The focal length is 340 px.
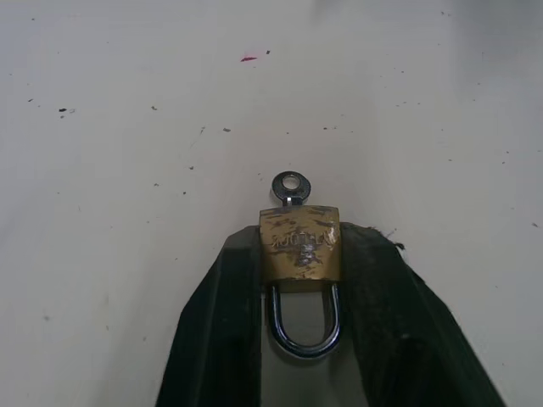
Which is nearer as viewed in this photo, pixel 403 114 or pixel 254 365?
pixel 254 365

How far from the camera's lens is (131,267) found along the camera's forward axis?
98mm

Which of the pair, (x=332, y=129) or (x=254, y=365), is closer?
(x=254, y=365)

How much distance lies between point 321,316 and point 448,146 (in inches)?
2.94

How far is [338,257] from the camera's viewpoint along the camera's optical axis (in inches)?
3.57

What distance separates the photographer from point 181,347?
0.060m

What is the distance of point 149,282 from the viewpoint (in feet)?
0.315

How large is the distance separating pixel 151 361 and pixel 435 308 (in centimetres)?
6.9

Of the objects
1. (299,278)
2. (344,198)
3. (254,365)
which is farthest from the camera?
(344,198)

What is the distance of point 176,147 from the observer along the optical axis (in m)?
0.121

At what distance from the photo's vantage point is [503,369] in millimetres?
82

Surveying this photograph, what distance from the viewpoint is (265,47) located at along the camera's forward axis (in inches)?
5.76

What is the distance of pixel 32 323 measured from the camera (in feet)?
0.299

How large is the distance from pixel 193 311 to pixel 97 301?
0.043 metres

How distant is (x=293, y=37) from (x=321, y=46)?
0.014 metres

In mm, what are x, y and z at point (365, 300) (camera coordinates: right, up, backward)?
(20, -21, -72)

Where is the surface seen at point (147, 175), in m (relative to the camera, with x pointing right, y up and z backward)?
(-0.043, 0.010, -0.115)

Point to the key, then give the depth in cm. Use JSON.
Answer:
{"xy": [291, 187], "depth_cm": 10.7}
